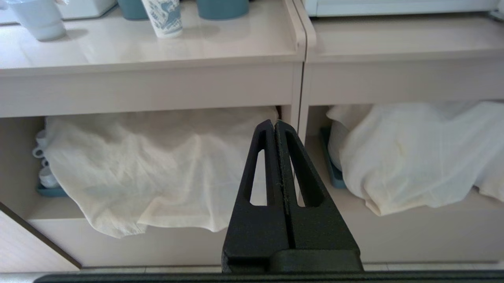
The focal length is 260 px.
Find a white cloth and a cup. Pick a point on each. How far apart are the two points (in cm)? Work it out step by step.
White cloth: pixel (147, 165), depth ~ 74.0 cm
Cup: pixel (165, 21), depth ~ 47.4 cm
Offset in the image plane ~ 32.5 cm
Depth offset = 74.0 - 47.4 = 26.6 cm
Distance = sqrt(offset in the image plane**2 + depth offset**2) = sqrt(32.5**2 + 26.6**2) = 42.0 cm
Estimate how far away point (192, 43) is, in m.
0.47
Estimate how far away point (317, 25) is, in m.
0.50
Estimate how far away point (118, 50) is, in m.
0.47
